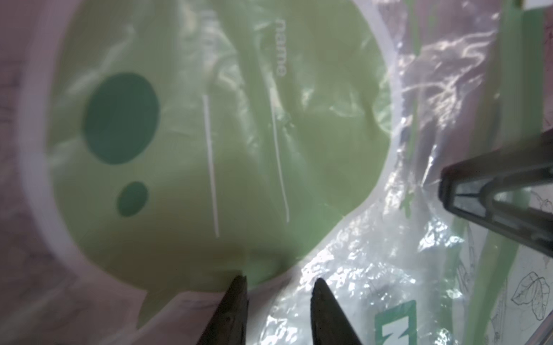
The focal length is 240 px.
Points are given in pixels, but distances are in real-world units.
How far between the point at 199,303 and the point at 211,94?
70mm

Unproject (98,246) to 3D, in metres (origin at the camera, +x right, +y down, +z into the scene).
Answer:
(-0.054, 0.021, 0.076)

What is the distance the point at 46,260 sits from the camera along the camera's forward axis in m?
0.072

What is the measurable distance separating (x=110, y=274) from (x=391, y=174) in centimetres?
12.0

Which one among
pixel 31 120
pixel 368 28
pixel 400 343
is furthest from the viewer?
pixel 400 343

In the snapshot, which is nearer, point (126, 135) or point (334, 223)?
point (126, 135)

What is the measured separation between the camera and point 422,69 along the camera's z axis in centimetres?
10.7

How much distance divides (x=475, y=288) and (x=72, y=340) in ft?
0.741

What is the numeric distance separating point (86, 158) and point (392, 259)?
142mm

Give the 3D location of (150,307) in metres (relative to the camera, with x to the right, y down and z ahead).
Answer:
(-0.043, 0.043, 0.086)

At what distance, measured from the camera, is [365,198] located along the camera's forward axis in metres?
0.115

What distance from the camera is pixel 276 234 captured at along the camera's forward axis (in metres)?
0.097

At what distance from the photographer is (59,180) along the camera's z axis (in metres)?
0.069

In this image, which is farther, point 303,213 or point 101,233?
point 303,213

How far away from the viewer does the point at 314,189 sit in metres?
0.100

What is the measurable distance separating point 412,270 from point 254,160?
11.7cm

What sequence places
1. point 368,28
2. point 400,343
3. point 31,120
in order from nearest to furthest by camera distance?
point 31,120 → point 368,28 → point 400,343

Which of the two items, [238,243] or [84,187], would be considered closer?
[84,187]

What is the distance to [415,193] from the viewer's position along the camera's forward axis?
0.129m

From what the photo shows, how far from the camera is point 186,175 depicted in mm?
81

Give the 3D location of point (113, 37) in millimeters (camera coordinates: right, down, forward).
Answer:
(-46, -36, 66)

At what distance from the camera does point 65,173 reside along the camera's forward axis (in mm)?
70

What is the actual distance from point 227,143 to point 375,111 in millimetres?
65
